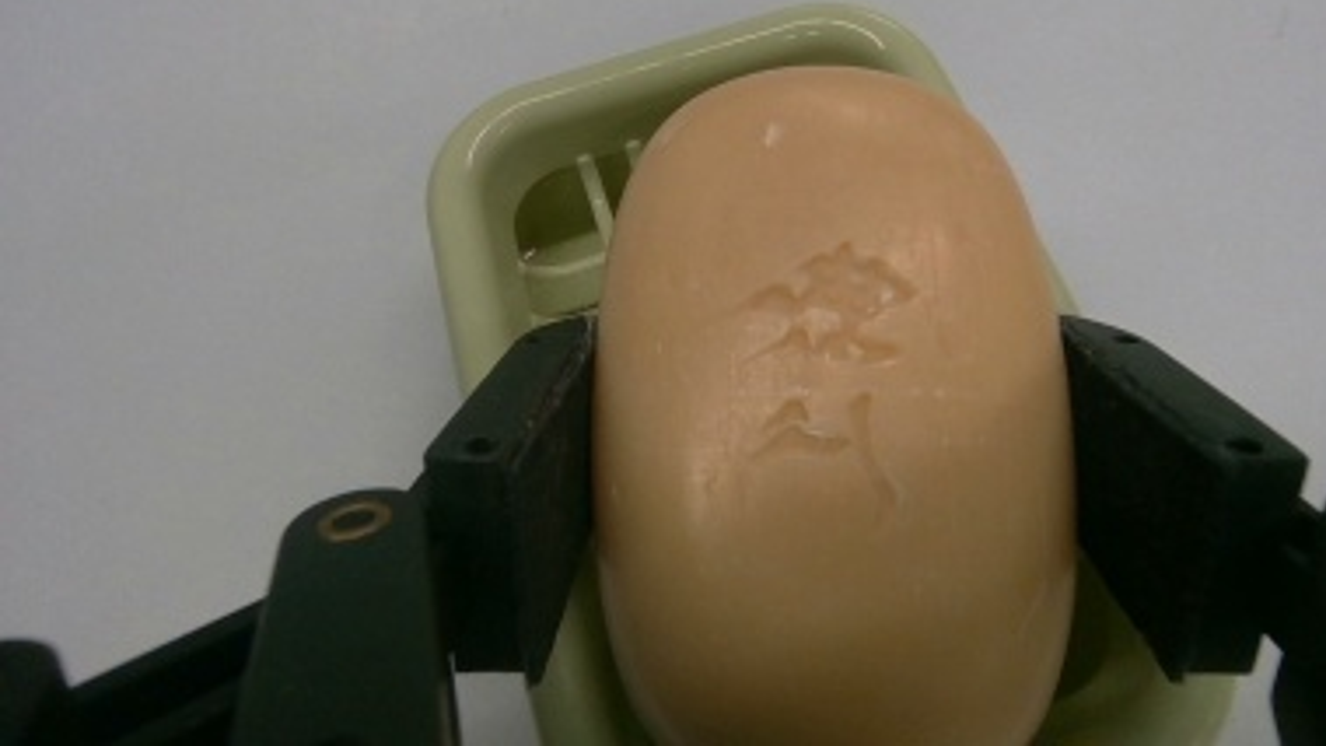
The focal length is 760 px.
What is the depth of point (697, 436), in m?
0.074
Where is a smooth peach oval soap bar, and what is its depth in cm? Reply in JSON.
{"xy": [830, 422], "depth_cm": 7.4}
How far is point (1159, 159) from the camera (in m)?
0.150
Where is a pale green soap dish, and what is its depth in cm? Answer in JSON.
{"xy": [537, 155], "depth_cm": 12.3}
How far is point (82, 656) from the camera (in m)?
0.122
